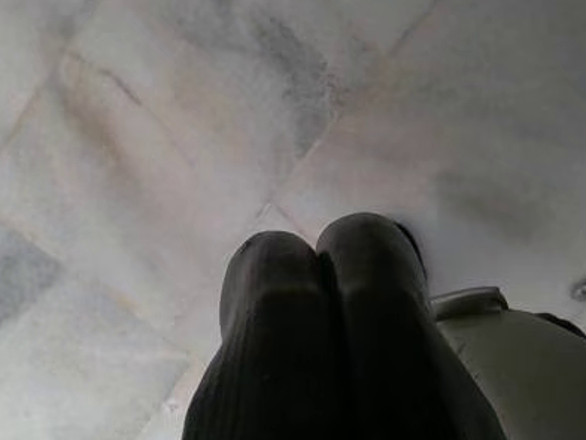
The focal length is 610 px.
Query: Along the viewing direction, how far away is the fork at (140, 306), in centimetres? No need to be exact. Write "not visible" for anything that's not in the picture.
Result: not visible
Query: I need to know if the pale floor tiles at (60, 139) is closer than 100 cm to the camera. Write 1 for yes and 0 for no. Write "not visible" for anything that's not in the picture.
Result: 1
